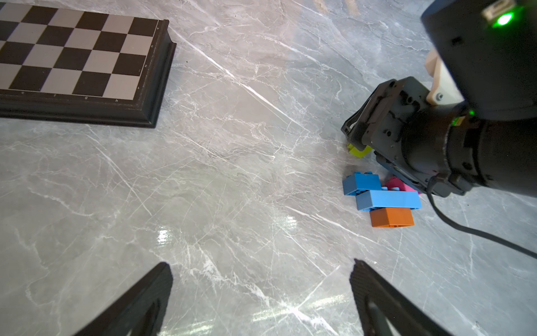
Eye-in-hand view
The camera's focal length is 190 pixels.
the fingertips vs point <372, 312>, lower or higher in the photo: higher
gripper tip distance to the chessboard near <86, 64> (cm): 32.4
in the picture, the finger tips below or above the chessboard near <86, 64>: below
